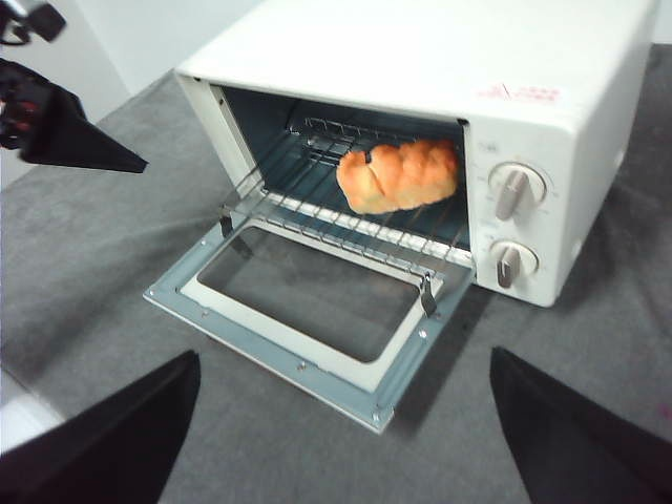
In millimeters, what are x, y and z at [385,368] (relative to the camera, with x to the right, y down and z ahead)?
(32, 92, 370)

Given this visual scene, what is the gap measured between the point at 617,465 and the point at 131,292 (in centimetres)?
55.5

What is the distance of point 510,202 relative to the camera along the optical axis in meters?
0.302

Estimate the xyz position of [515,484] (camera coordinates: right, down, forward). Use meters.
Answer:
(0.119, 0.164, 0.332)

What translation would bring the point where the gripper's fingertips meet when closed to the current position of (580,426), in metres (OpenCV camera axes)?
(0.040, 0.001, -0.041)

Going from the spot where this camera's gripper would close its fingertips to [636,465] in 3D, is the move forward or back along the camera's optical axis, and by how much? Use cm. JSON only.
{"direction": "back", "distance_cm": 5.3}

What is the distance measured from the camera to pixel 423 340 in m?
0.376

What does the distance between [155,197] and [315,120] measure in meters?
0.262

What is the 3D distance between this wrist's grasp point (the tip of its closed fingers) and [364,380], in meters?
0.253

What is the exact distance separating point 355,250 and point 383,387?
150 millimetres

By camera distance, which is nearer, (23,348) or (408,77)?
(408,77)

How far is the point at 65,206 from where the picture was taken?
699mm

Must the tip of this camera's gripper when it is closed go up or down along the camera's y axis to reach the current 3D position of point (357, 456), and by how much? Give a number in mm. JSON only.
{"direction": "down", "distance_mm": 130}

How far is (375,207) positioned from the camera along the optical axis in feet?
1.365

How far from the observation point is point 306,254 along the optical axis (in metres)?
0.528

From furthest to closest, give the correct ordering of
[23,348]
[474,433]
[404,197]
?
[23,348] → [404,197] → [474,433]

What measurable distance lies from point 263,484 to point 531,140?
12.45 inches

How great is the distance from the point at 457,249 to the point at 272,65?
0.220 meters

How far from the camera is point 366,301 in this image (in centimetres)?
46.6

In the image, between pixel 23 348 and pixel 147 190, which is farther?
pixel 147 190

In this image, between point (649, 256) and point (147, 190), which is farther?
point (147, 190)

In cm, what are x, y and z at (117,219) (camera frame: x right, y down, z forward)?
(-30.9, -4.2, 64.6)

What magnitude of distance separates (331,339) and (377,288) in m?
0.071

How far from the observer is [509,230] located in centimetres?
34.4

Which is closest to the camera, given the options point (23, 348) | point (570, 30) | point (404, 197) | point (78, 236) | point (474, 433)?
point (570, 30)

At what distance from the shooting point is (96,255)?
0.606 meters

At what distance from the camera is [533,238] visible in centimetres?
33.7
